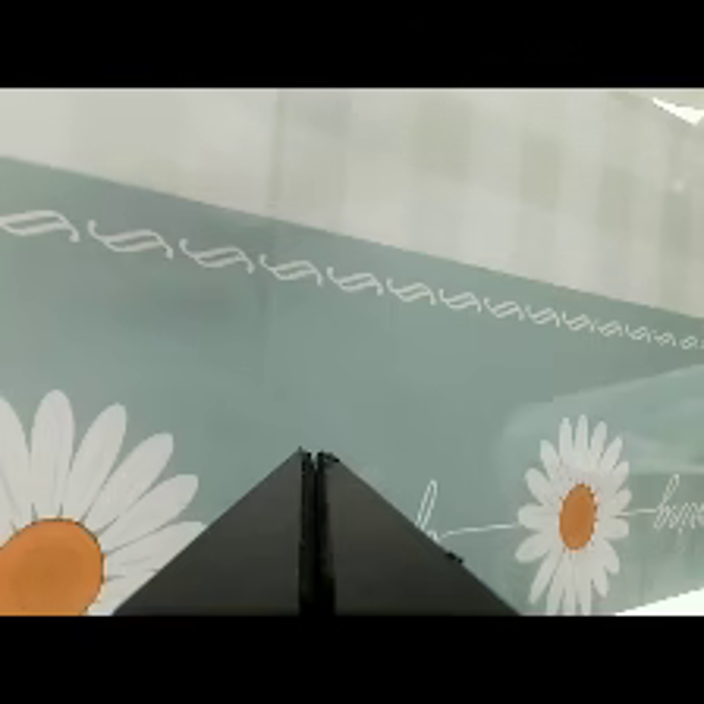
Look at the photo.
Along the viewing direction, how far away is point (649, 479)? 49.4 centimeters
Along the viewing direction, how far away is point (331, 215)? 31.9 centimeters
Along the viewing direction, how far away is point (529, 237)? 40.7 centimeters
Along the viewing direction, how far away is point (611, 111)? 45.2 centimeters
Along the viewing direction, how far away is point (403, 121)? 34.4 centimeters
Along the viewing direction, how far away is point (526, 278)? 40.6 centimeters
